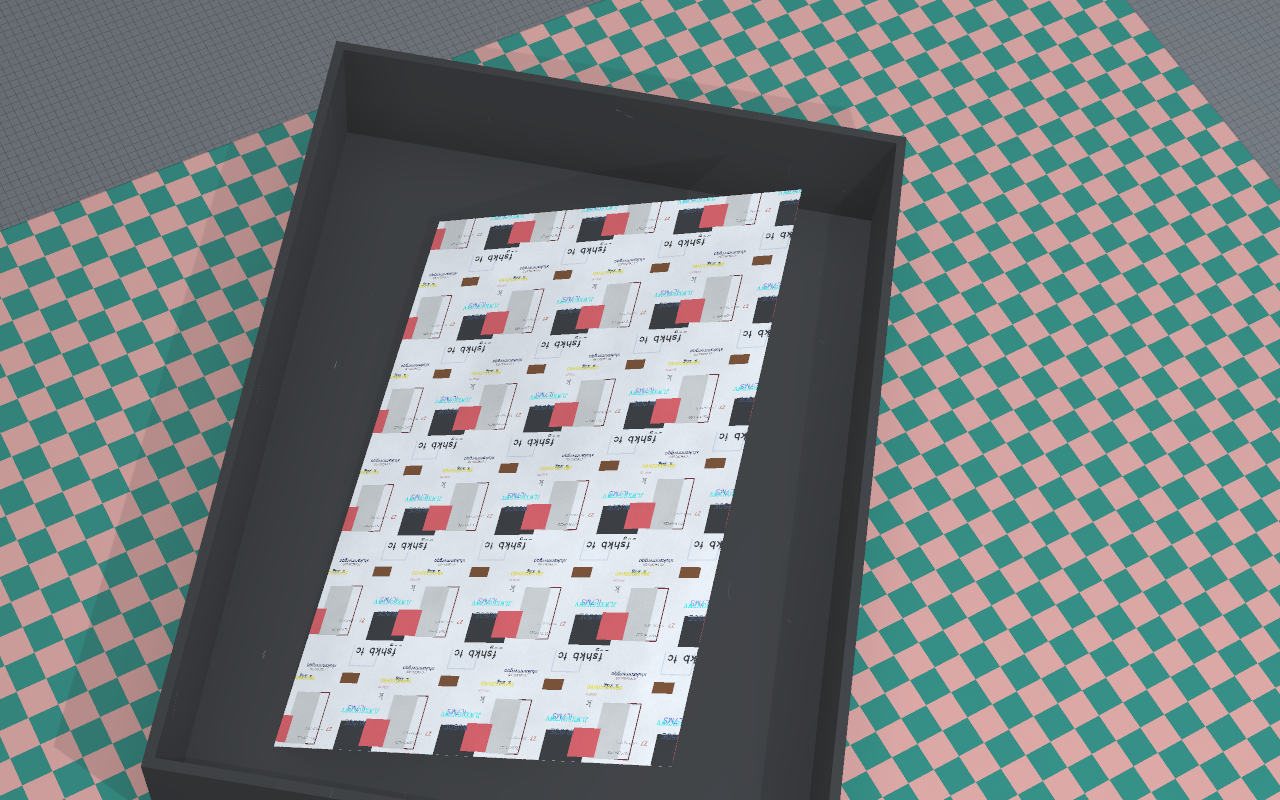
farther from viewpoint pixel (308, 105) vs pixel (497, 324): pixel (308, 105)
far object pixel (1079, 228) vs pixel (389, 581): pixel (1079, 228)
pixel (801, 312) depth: 116 cm
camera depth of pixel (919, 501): 112 cm
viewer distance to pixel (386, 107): 117 cm
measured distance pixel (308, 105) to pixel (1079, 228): 103 cm
